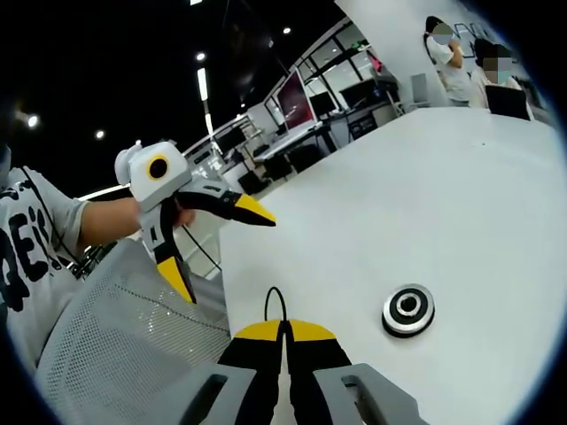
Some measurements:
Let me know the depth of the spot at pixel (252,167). Approx. 380.0 cm.
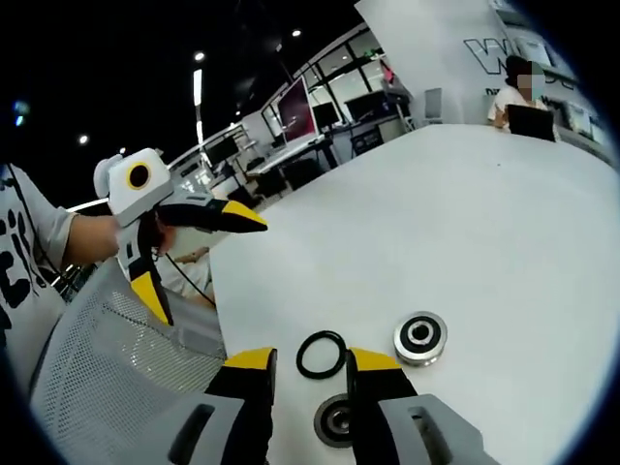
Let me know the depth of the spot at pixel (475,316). Approx. 12.5 cm.
